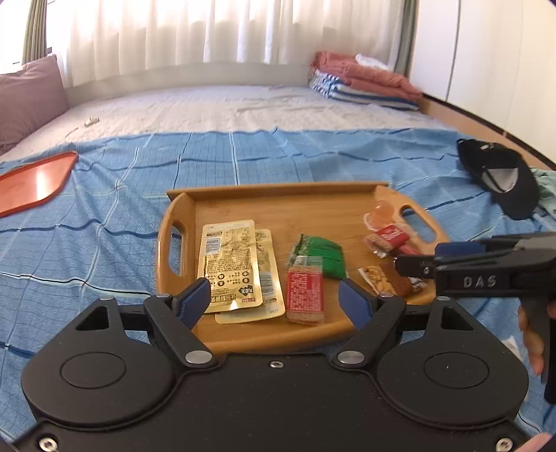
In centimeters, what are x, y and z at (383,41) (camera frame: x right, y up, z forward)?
(70.3, 117.4, 131.9)

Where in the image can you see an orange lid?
(33, 184)

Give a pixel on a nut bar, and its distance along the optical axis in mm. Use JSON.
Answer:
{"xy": [378, 280], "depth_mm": 258}

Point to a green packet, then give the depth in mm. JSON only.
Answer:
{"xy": [323, 256], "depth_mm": 274}

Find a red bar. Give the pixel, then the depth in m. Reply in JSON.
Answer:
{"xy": [304, 290], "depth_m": 0.242}

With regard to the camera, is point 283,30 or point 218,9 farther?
point 283,30

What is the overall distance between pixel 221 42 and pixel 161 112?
2.225 feet

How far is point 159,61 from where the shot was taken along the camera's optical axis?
112.6 cm

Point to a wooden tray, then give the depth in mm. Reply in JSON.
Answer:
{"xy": [285, 203], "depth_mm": 376}

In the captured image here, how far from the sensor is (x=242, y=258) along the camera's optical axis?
268mm

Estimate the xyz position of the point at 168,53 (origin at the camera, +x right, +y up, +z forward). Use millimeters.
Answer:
(-592, 902, 1116)

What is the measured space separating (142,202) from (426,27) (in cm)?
165.2

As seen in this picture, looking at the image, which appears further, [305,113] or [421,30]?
[421,30]

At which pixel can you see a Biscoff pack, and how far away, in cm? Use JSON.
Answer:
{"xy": [391, 236], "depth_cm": 30.4}

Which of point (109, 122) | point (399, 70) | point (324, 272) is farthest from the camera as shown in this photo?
point (399, 70)

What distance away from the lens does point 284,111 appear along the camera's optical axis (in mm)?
882

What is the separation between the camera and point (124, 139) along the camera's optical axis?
0.572m

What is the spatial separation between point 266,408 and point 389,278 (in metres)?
0.249

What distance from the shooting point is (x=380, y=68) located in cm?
116.3

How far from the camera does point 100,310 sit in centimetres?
7.7

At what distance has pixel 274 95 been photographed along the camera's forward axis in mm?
1106

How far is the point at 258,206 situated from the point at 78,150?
0.529m

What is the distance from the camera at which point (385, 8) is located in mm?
1152
